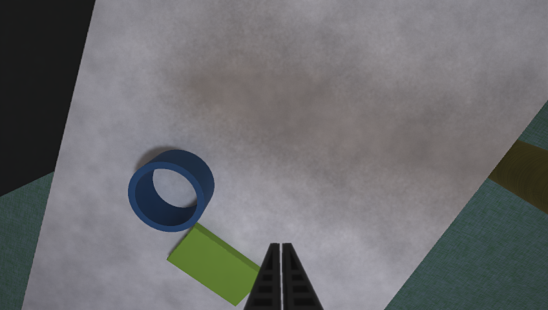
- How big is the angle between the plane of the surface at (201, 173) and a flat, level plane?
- Approximately 90°.
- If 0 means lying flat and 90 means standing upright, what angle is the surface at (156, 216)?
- Approximately 90°.
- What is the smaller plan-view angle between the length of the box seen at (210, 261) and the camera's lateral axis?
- Approximately 39°.
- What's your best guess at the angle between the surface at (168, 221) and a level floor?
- Approximately 90°.
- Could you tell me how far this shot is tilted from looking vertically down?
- Approximately 18°.
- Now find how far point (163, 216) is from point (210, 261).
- Approximately 10 centimeters.
